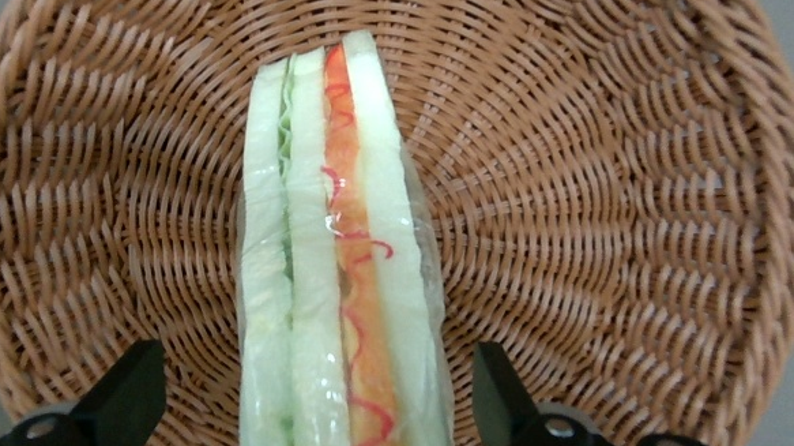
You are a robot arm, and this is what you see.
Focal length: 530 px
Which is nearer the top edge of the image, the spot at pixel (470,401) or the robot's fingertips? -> the robot's fingertips
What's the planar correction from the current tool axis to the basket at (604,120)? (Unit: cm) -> right 11.2 cm, up 6.8 cm
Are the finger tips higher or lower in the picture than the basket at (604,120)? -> lower
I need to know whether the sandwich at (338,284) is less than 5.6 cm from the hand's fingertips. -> yes
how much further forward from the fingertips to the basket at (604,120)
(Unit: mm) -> 63 mm
